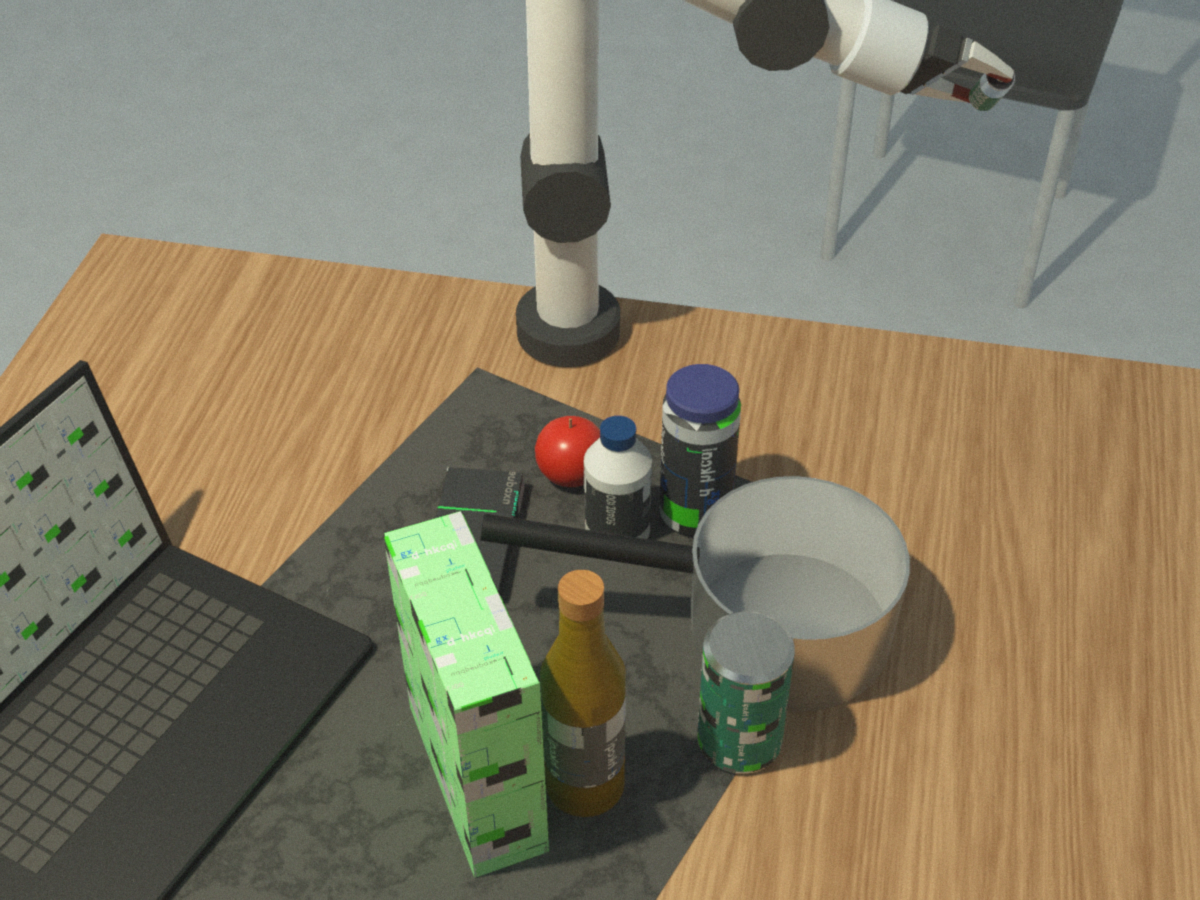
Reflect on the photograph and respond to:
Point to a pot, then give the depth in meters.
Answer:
[774, 570], 1.318 meters

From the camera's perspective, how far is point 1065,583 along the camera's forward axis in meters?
1.313

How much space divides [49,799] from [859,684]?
0.625m

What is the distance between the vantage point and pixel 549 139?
4.432 feet

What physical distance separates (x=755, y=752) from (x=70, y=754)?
1.715 feet

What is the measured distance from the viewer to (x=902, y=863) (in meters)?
1.125

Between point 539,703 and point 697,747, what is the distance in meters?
0.236

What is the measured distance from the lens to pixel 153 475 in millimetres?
1409

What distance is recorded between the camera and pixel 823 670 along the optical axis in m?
1.181

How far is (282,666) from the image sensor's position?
4.063ft

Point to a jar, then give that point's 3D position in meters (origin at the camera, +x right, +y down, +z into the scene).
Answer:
[698, 443], at (0.081, -0.005, 1.265)

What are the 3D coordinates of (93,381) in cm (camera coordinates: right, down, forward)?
(-40.0, -5.4, 121.7)

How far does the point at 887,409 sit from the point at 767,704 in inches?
17.43

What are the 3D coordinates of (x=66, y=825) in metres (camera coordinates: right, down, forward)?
(-0.393, 0.277, 1.135)

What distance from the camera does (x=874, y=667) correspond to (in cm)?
121.9

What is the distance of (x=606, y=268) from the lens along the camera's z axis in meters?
3.003

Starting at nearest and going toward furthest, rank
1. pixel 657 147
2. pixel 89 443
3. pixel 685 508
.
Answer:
1. pixel 89 443
2. pixel 685 508
3. pixel 657 147

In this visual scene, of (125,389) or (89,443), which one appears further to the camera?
(125,389)

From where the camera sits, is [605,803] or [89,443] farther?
[89,443]
